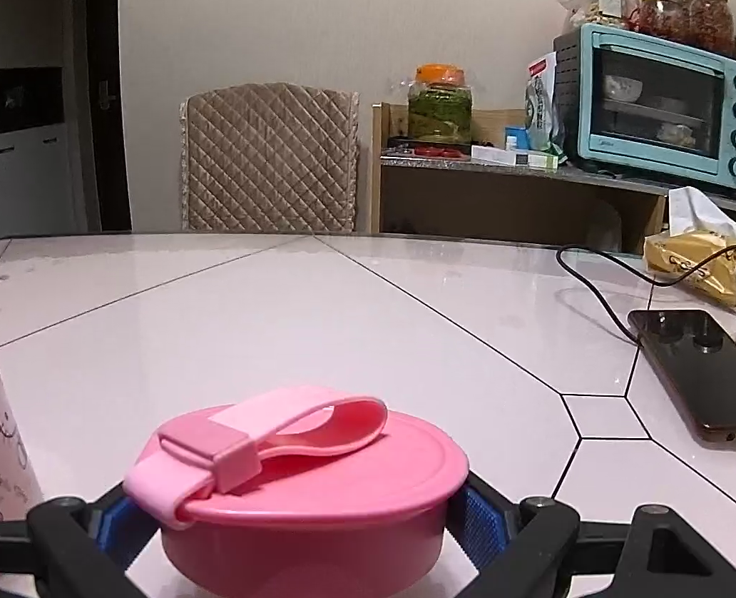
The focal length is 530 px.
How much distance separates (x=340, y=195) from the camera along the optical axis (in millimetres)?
1183

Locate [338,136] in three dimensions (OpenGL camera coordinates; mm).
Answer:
(-60, 365, -1153)

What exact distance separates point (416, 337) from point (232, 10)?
1193mm

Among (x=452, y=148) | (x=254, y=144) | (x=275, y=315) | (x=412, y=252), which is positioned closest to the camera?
(x=275, y=315)

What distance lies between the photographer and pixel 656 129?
0.959m

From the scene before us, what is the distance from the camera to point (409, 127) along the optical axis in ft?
3.787

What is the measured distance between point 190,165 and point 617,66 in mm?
966

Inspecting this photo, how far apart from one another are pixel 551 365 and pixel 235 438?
24.8cm

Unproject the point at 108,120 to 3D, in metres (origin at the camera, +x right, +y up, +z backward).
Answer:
(-1.486, 1.086, -2.732)

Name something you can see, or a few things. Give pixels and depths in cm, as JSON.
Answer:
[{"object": "cap", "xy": [307, 512], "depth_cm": 9.6}, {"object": "phone", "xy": [709, 376], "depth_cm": 27.8}]

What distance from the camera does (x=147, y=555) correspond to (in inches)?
6.42

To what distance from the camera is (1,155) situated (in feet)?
6.817

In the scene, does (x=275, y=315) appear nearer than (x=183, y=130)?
Yes

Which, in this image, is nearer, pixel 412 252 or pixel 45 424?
pixel 45 424

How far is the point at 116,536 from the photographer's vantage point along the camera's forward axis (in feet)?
0.306

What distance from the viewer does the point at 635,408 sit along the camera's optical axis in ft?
0.883

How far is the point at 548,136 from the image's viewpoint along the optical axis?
103.3 cm

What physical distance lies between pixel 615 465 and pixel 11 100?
10.398ft
